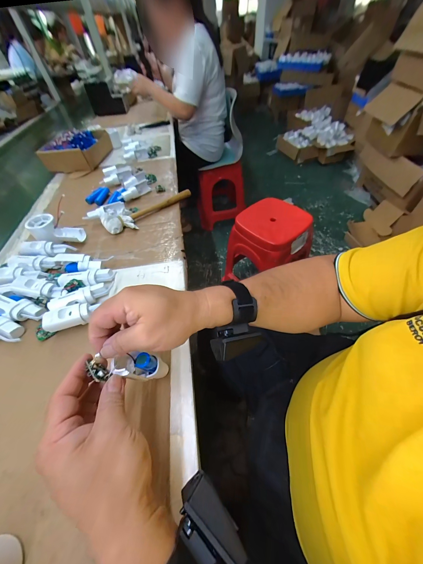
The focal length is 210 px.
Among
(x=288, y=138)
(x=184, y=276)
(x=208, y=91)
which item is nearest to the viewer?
(x=184, y=276)

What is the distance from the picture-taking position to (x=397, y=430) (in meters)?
0.183

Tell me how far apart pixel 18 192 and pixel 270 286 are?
193.5cm

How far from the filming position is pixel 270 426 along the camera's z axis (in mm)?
360

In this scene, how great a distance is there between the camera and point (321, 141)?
2.159 m

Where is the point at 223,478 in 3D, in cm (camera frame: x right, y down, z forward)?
(3.0, 49.2, 52.2)

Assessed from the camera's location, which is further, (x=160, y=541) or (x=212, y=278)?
(x=212, y=278)

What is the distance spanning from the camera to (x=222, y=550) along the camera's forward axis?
0.175m

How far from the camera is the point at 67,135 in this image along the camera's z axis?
2.523 feet

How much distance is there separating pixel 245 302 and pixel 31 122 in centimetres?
184.8

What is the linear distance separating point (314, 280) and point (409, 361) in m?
0.125

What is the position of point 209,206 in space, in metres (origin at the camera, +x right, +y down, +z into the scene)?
(-0.013, -0.574, 1.597)

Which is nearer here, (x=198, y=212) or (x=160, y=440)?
(x=160, y=440)

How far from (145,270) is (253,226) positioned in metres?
0.570

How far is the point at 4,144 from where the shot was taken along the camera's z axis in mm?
1181

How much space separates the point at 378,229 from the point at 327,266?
1462 millimetres

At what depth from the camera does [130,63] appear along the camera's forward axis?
1.936 m

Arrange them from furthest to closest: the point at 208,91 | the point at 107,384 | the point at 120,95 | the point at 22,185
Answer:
1. the point at 22,185
2. the point at 120,95
3. the point at 208,91
4. the point at 107,384

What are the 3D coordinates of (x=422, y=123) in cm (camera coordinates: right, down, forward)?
(113.6, -85.5, 112.5)

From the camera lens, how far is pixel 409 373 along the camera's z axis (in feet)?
0.620

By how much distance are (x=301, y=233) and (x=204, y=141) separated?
82.4 centimetres

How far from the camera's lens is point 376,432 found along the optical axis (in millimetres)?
200

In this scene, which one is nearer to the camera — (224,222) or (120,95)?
(120,95)
